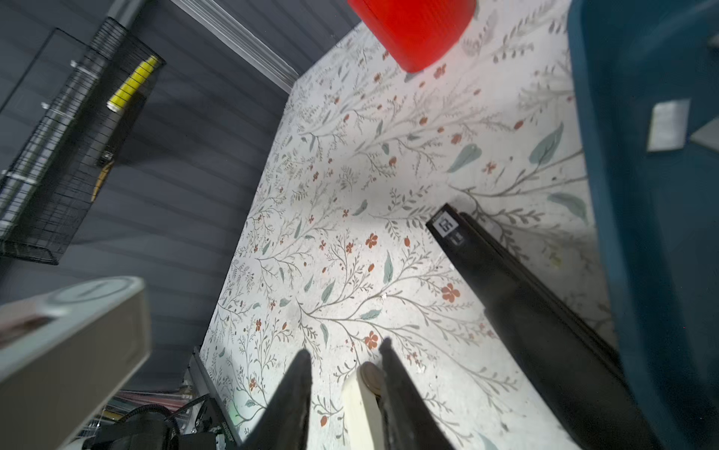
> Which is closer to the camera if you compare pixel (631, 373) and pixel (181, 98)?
Pixel (631, 373)
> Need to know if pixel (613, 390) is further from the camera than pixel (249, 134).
No
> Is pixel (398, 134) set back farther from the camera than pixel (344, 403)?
Yes
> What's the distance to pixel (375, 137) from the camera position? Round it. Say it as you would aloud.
Thirty-five centimetres
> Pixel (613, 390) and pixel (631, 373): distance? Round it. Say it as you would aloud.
One centimetre
